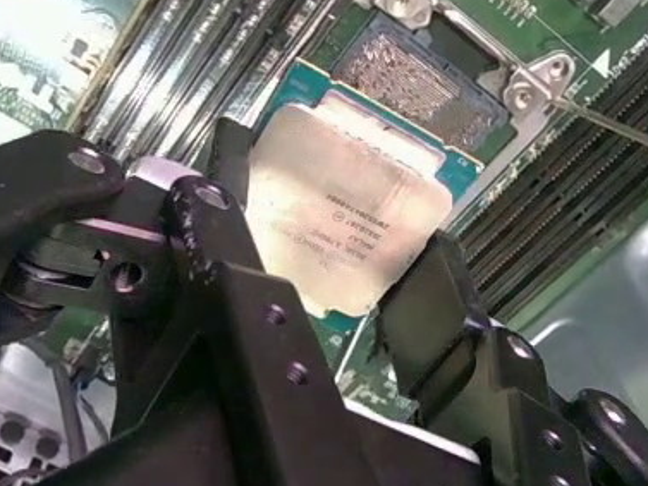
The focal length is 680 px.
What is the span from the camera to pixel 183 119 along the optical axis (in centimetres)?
20.6

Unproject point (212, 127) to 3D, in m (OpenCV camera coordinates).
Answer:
(-0.034, -0.035, 0.208)

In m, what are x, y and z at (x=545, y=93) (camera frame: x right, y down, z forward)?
(0.065, -0.044, 0.204)

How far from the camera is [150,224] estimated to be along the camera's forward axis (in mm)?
110

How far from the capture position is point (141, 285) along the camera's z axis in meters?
0.11

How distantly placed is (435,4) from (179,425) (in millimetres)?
150

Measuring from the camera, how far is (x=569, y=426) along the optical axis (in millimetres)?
103

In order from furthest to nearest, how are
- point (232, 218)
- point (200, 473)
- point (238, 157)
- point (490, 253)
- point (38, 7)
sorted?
1. point (490, 253)
2. point (38, 7)
3. point (238, 157)
4. point (232, 218)
5. point (200, 473)

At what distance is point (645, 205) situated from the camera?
230mm

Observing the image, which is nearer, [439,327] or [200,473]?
[200,473]

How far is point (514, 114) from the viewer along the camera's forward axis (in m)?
0.21

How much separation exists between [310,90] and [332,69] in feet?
0.22

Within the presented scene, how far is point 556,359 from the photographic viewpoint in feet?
0.78

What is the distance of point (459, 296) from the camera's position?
0.443ft

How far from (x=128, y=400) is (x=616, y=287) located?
183mm

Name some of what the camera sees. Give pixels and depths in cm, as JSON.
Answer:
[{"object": "open socket", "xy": [425, 69], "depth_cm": 19.8}, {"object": "cpu", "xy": [339, 220], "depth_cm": 14.8}]

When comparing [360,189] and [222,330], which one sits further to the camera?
[360,189]

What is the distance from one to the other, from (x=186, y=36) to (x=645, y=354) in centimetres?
16.5
